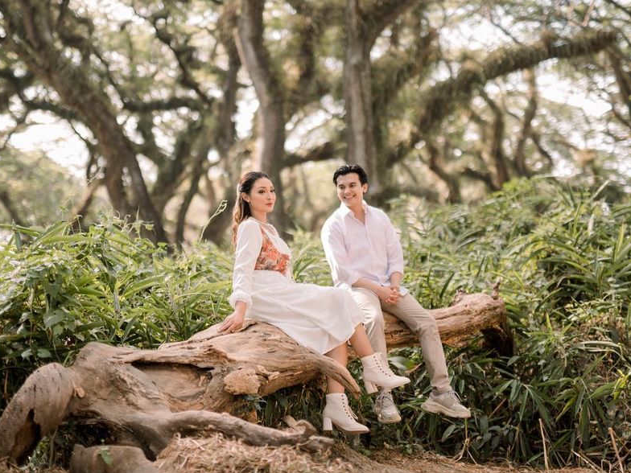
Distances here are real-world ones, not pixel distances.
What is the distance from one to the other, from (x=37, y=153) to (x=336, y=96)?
8871 mm

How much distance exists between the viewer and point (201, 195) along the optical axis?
16.3m

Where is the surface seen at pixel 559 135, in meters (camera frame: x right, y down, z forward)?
(5.66, -2.34, 16.39)

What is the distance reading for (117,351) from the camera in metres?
3.62

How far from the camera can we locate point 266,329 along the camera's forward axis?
4002mm

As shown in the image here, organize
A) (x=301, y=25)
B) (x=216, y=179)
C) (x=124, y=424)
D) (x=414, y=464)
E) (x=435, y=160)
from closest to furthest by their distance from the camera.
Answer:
1. (x=124, y=424)
2. (x=414, y=464)
3. (x=301, y=25)
4. (x=435, y=160)
5. (x=216, y=179)

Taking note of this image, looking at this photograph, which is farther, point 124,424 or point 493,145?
point 493,145

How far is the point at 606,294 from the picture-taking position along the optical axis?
5347 millimetres

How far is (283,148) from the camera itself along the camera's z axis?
427 inches

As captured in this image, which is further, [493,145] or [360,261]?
[493,145]

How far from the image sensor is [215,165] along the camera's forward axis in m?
15.8

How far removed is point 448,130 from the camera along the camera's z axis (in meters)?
15.1

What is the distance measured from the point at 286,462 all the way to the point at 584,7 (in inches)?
447

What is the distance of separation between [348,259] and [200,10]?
11140 mm

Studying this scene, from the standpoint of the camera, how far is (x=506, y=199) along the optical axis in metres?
8.15

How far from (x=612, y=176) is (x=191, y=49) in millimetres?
9687

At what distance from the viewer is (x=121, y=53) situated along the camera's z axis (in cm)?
1517

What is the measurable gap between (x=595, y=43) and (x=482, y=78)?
1827mm

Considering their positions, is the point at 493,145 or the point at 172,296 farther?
the point at 493,145

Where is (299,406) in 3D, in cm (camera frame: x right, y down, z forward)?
(-10, 109, 442)

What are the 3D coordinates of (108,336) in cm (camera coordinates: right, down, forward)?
(-127, 62, 419)

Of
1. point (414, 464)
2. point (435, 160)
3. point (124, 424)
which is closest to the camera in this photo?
point (124, 424)

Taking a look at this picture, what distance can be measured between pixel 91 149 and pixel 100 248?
1142cm
